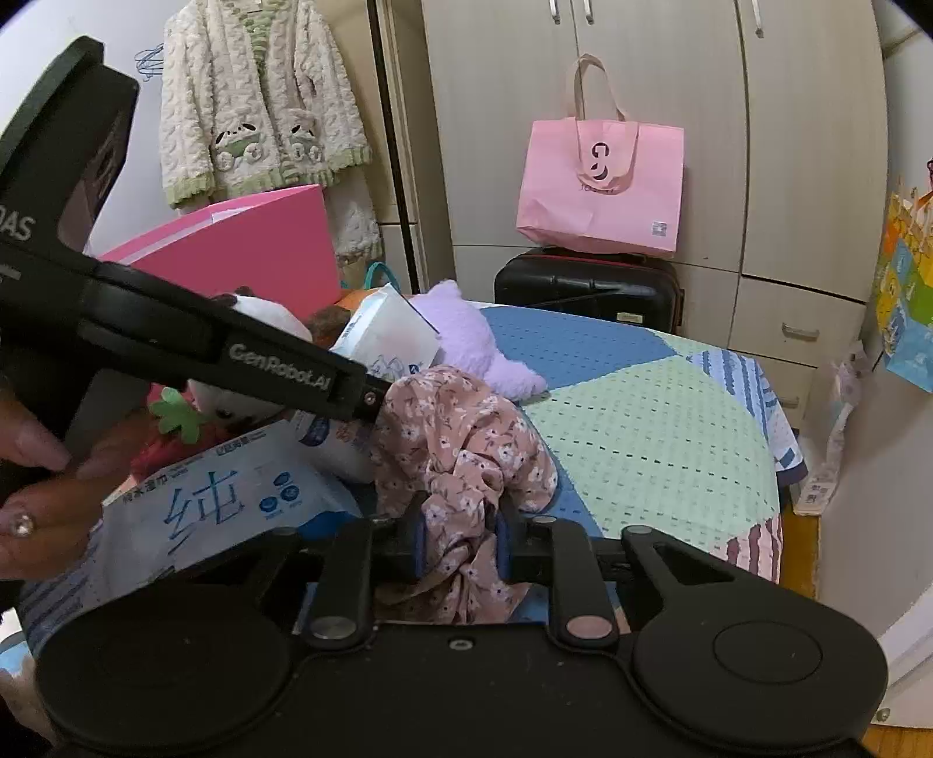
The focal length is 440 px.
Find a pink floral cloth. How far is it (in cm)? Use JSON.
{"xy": [452, 441], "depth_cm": 13.7}
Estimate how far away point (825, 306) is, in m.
0.700
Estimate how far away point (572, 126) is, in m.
0.715
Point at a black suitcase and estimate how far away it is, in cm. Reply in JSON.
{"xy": [639, 290], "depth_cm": 70.6}
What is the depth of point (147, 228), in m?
1.167
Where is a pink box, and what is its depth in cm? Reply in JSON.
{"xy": [270, 241], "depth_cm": 29.9}
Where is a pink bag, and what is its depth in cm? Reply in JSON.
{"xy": [600, 185], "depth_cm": 71.1}
